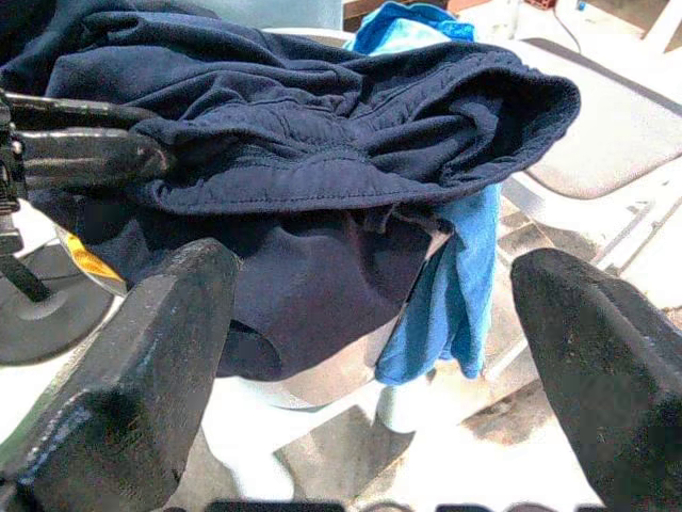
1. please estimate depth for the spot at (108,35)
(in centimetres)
24.0 centimetres
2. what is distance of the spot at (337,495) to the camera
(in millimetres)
680 millimetres
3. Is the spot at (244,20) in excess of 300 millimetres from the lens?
yes
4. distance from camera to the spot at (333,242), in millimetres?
198 millimetres
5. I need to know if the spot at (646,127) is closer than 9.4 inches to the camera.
no
